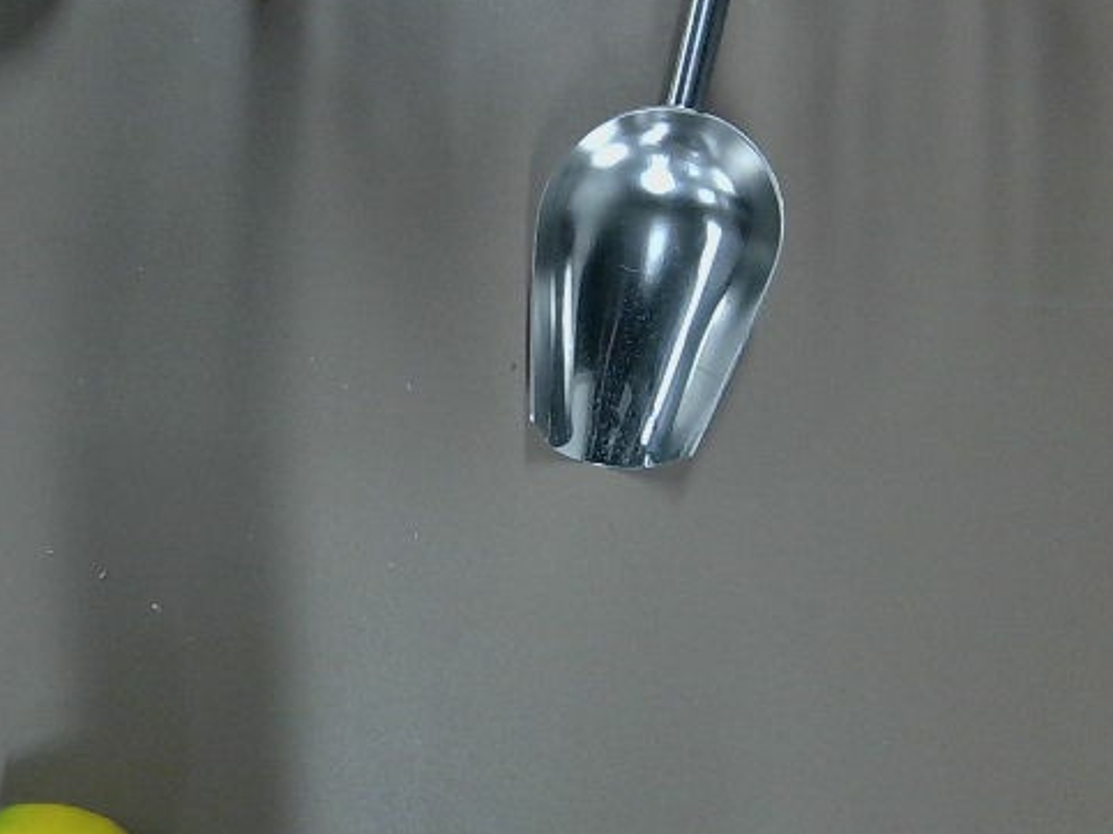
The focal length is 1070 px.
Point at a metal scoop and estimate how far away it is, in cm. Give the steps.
Location: (660, 213)
Opposite edges: (585, 136), (781, 209)
Size in pixels = √((781 - 585)² + (209 - 136)²) = 209 px
True size ≈ 8.2 cm
Distance from the camera = focal length × true size / size in pixels = 1070 × 8.2 / 209 = 42.0 cm
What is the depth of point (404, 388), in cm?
45.6
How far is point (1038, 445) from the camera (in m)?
0.457
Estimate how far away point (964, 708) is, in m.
0.453
